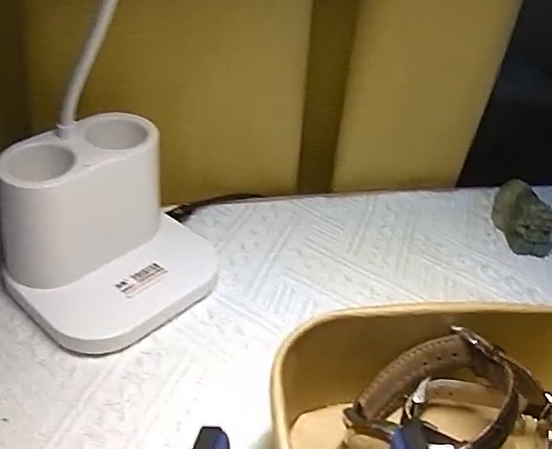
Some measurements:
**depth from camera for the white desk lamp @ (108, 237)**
26.3 centimeters

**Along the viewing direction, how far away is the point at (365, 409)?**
19.4 centimeters

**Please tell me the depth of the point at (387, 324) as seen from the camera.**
20.0 centimeters

